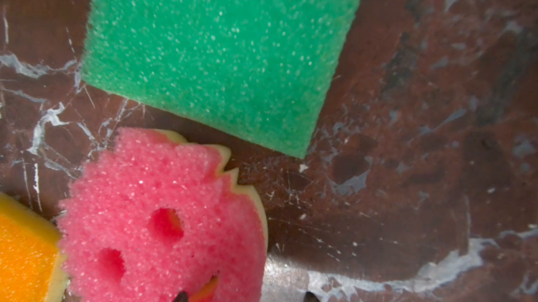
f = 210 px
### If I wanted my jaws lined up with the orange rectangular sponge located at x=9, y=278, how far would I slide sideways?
For the orange rectangular sponge located at x=9, y=278: 15.4 centimetres left.

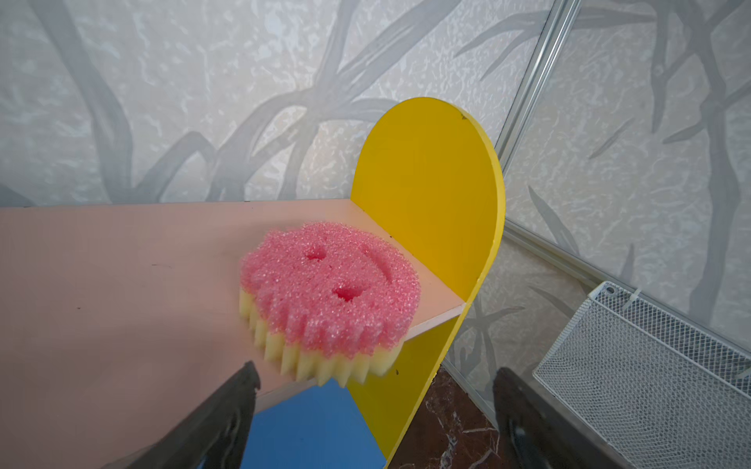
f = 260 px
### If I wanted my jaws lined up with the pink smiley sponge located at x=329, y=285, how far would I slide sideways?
For the pink smiley sponge located at x=329, y=285: 2.3 centimetres left.

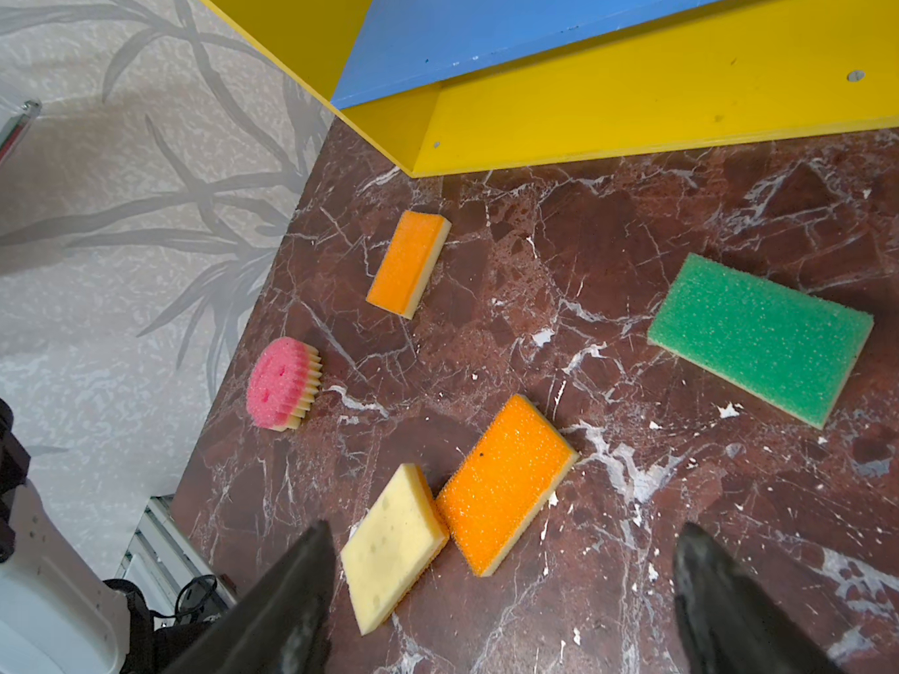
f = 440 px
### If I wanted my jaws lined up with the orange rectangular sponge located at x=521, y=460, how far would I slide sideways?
For the orange rectangular sponge located at x=521, y=460: 1.5 centimetres right.

